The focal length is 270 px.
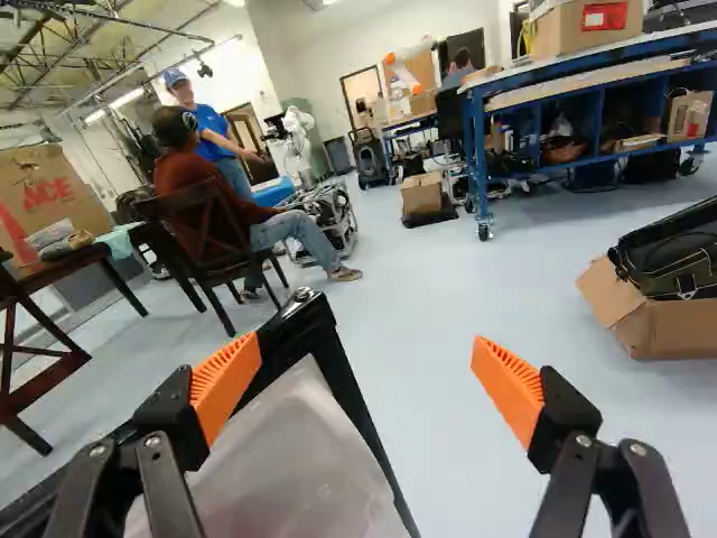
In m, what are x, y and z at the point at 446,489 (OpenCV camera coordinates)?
(0.221, 0.599, 0.766)

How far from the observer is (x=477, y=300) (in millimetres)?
1431

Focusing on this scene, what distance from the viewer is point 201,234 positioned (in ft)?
4.806

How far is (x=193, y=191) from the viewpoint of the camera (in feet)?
4.304

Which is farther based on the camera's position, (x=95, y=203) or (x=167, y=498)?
(x=95, y=203)

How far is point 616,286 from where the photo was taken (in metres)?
0.941

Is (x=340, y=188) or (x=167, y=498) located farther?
(x=340, y=188)

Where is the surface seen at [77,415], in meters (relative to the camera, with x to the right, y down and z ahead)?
(-1.675, 0.764, 1.471)

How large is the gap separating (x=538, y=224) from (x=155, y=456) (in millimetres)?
2388

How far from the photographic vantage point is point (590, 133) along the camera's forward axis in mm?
1678

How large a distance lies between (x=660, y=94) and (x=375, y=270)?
2.089m

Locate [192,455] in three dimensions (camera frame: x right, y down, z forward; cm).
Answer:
(-7.5, 7.3, 11.1)

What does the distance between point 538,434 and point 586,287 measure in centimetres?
124.5

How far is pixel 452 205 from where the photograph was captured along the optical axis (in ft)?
8.765

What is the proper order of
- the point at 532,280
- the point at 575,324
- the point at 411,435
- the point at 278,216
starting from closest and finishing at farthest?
the point at 411,435 < the point at 575,324 < the point at 532,280 < the point at 278,216

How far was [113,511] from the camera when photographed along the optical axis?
9.0cm

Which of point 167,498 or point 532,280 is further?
point 532,280

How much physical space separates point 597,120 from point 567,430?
222.6cm

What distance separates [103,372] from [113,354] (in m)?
0.215

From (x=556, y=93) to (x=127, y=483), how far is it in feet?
6.957

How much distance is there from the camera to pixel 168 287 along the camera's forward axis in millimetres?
2985

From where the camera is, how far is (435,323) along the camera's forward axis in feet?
4.500

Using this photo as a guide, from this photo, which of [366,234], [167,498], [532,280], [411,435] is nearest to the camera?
[167,498]
